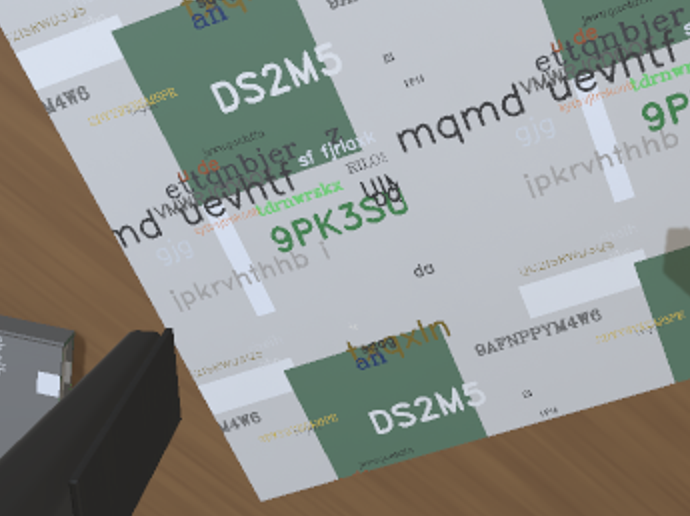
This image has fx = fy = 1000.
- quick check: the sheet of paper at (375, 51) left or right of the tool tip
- left
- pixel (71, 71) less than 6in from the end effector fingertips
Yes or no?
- no
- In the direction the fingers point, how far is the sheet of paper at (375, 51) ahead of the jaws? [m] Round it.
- about 0.18m
